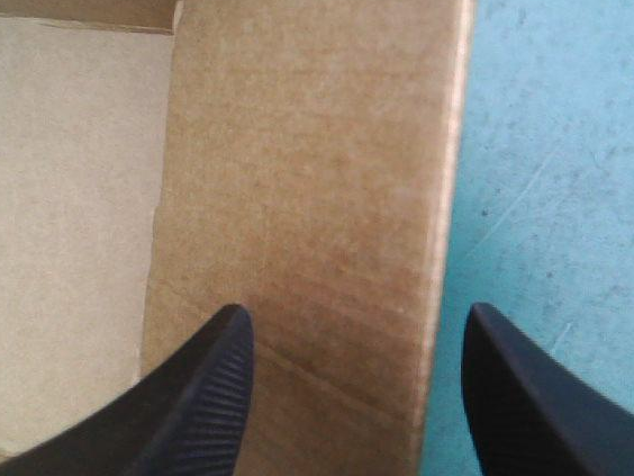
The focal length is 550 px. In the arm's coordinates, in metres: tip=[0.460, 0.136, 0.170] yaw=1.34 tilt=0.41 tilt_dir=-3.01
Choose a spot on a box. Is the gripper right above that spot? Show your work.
Box: at (305, 156)
Going straight down, the gripper lands at: (353, 344)
Offset right in the image ≈ -0.011 m
Offset up in the image ≈ 0.041 m
Image right, in the arm's axes = (cos(yaw), sin(yaw)) = (cos(1.34), sin(1.34)) = (0.229, 0.973)
Image up, in the arm's axes = (-sin(yaw), cos(yaw)) = (-0.973, 0.229)
Move = offset right × image right + offset up × image up = -0.011 × (0.229, 0.973) + 0.041 × (-0.973, 0.229) = (-0.042, -0.001) m
Goal = tip + move = (0.460, 0.136) + (-0.042, -0.001) = (0.418, 0.135) m
Length of the move = √((-0.042)² + (-0.001)²) = 0.042 m
Lined up (within 0.02 m)? 0.042 ≥ 0.02, so no
